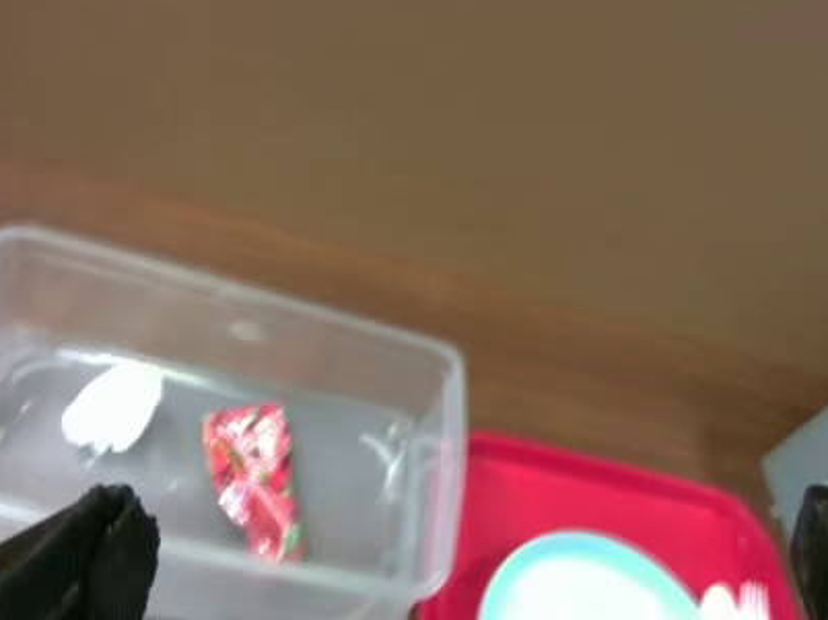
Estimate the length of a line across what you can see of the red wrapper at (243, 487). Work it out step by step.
Actual span ≈ 4.5 cm
Edges: (218, 492), (289, 480)
Apparent span = √((289 − 218)² + (492 − 480)²) = 72 px
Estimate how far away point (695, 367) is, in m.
0.743
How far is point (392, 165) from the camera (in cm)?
62.5
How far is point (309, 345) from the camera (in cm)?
47.5
